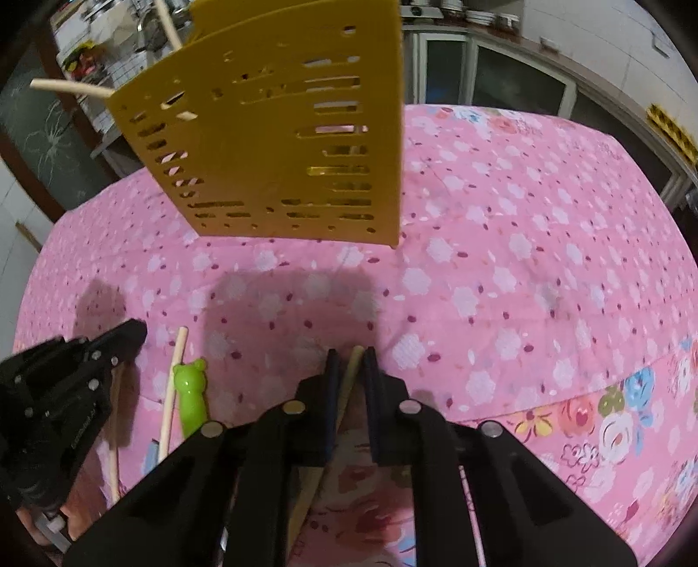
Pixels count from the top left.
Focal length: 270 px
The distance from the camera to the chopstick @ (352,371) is 0.120 metres.
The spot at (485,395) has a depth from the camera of 0.107 metres.
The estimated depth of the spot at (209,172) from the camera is 0.122 metres.
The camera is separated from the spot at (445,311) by 0.130 metres.
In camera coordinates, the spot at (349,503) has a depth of 0.091 metres.
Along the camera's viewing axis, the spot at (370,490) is 0.094 metres out.
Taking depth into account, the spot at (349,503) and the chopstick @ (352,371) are 0.065 metres apart.
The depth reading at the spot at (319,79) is 0.074 metres.
